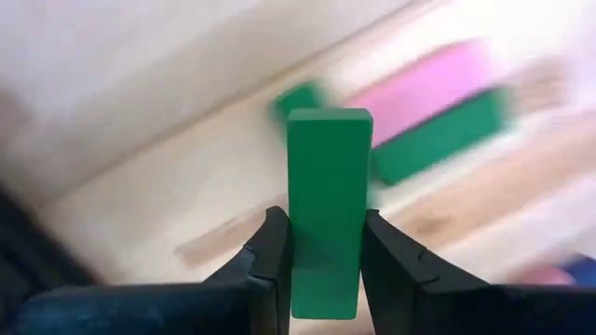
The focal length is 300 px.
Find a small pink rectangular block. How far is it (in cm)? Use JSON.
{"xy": [450, 75], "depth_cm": 14.2}
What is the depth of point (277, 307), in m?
0.062
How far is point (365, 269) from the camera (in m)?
0.092
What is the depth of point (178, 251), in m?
0.169
